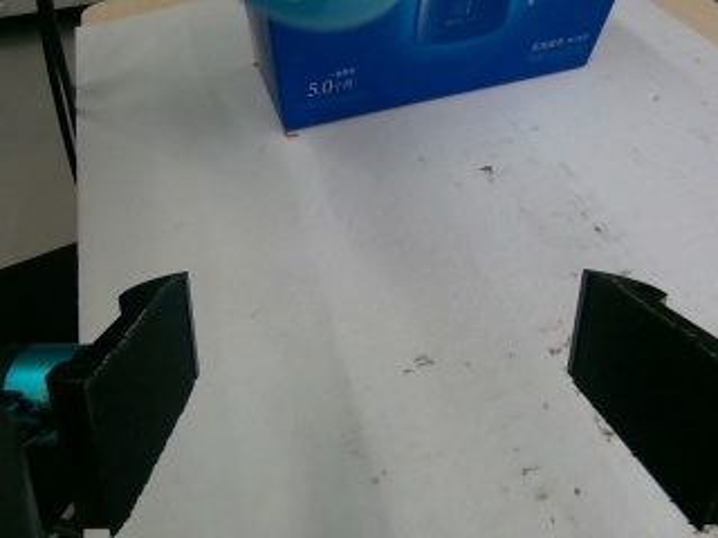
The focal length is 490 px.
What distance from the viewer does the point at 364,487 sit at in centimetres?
20.7

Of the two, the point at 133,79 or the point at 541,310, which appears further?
the point at 133,79

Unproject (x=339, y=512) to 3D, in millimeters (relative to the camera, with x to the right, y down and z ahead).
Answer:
(-8, 101, 202)

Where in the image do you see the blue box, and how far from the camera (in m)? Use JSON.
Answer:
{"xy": [418, 57], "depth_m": 0.330}

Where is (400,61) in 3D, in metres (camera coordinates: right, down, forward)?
(0.027, -0.139, 0.328)

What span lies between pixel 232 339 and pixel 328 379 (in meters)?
0.055

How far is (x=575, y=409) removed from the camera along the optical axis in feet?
0.752

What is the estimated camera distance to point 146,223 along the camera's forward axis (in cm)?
29.3

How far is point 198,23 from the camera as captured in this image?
0.433m

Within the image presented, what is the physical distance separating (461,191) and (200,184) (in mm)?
167

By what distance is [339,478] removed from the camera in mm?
210

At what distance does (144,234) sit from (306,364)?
133 mm

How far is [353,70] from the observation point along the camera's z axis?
32.0 cm

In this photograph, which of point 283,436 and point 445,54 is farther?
point 445,54

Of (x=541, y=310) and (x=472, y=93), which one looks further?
(x=472, y=93)

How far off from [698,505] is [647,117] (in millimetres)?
353

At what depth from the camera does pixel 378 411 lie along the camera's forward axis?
227 millimetres

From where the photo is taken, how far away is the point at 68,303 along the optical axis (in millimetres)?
380
